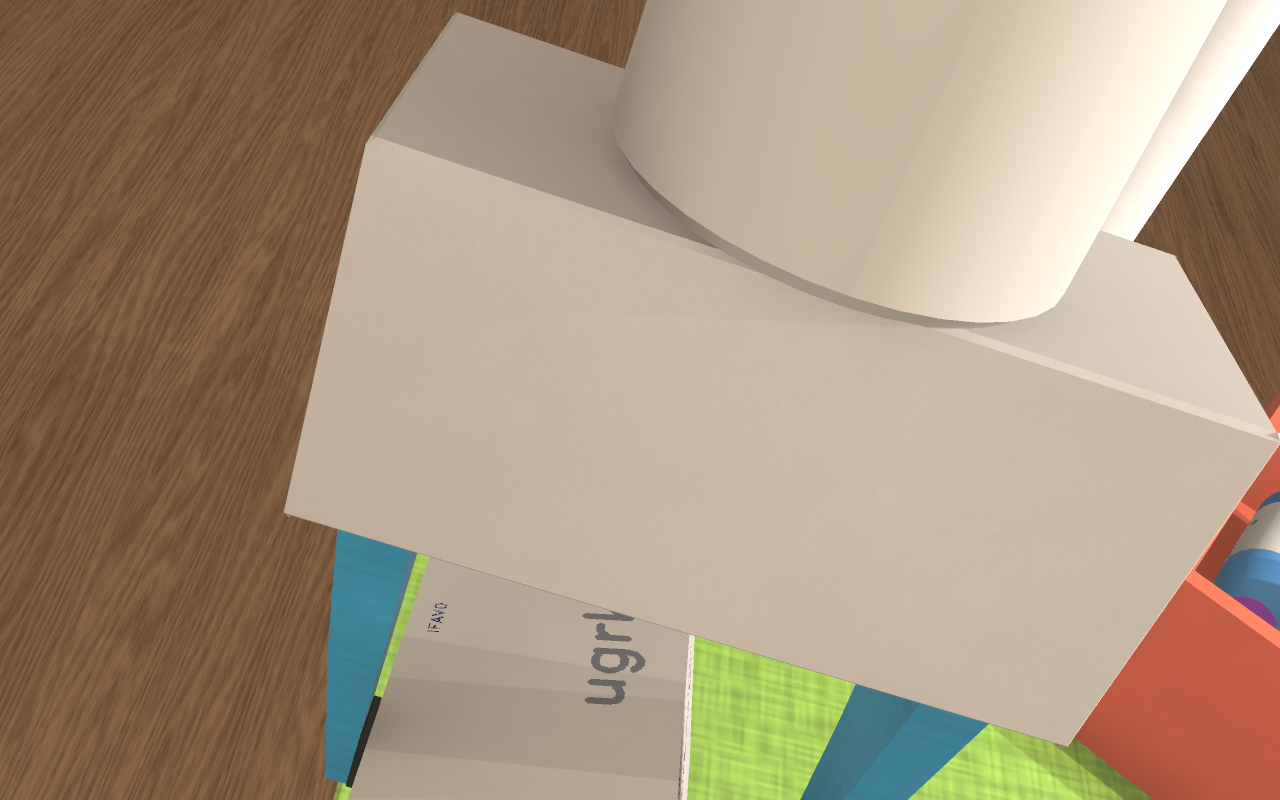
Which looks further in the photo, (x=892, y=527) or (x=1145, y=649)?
(x=1145, y=649)

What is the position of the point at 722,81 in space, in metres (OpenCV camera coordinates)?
(0.010, -0.038, 0.164)

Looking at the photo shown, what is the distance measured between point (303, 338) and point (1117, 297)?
1909 millimetres

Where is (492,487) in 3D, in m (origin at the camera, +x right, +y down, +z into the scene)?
(-0.021, 0.012, 0.195)

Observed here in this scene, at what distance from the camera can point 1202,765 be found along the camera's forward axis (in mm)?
642

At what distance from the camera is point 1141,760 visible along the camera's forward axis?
26.10 inches

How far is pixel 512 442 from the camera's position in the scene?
19.0cm

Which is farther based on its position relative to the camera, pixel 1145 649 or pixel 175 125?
pixel 175 125

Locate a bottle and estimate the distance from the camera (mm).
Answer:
[1256,564], 741 mm

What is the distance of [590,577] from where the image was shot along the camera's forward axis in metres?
0.20

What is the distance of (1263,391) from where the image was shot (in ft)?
8.61

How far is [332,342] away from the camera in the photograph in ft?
0.60

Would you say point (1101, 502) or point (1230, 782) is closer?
point (1101, 502)

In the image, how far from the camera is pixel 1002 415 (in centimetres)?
18.2

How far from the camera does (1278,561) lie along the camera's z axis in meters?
0.74

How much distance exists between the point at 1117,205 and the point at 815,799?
33.4 centimetres

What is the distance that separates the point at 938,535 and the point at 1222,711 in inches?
19.65

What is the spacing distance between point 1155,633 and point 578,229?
1.742ft
